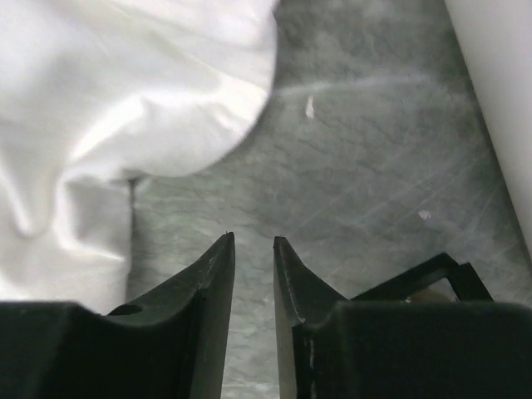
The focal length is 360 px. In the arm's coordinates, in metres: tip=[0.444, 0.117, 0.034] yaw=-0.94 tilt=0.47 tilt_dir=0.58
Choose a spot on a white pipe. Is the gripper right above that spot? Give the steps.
White pipe: pixel (501, 27)
Where the gripper would land: (253, 218)
Offset right in the picture ≈ 0.083 m
Offset up in the picture ≈ 0.082 m
Picture right, in the arm's axes = (cos(yaw), sin(yaw)) = (cos(-0.94), sin(-0.94)) = (0.590, -0.808)
Picture up, in the arm's axes = (-sin(yaw), cos(yaw)) = (0.808, 0.590)
Move = offset right × picture right + offset up × picture up = 0.083 × (0.590, -0.808) + 0.082 × (0.808, 0.590) = (0.115, -0.019) m
Target = tip + move = (0.444, 0.117) + (0.115, -0.019) = (0.559, 0.098) m
Distance to move = √(0.115² + (-0.019)²) = 0.117 m
Lined up (within 0.02 m)? 0.117 ≥ 0.02, so no
